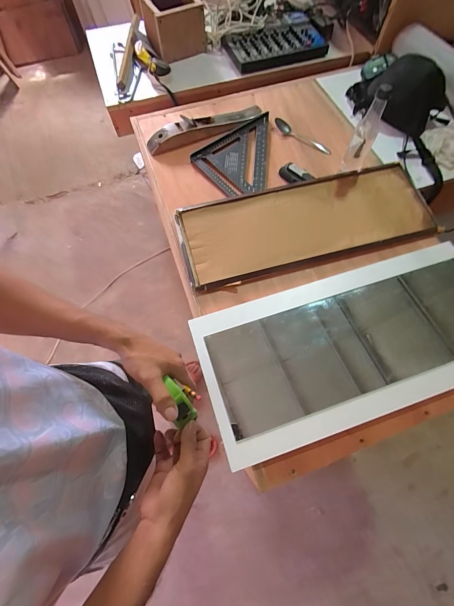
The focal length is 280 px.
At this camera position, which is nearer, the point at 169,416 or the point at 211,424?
the point at 169,416

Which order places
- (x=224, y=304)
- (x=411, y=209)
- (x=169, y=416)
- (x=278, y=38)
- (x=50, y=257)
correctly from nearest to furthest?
1. (x=169, y=416)
2. (x=224, y=304)
3. (x=411, y=209)
4. (x=278, y=38)
5. (x=50, y=257)

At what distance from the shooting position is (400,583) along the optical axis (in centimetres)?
103.5

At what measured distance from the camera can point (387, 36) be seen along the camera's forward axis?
1.01m

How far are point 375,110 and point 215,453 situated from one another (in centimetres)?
128.7

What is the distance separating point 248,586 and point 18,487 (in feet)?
4.05

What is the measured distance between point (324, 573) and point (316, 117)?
155.6 cm

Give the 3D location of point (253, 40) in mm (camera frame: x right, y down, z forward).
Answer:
(95, -936, 1008)

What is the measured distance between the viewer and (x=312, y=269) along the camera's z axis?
0.67 metres

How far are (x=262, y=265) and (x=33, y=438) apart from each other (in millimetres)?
521

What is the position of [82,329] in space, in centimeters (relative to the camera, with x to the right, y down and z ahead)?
(-19.9, 3.7, 38.9)

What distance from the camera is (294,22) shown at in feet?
3.37

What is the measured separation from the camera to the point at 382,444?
1.24 m

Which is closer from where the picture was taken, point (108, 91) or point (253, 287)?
point (253, 287)

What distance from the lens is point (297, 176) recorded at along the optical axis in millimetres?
756

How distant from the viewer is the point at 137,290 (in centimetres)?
153.9

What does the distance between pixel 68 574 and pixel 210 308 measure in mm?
454

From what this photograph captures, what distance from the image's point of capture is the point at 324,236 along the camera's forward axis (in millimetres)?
679

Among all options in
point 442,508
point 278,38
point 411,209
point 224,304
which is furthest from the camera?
point 442,508

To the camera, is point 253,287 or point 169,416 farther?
point 253,287

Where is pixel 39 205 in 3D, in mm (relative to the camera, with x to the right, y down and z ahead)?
(-1171, -609, 1765)

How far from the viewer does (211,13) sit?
1.08 metres

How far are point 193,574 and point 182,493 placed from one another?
1063 mm
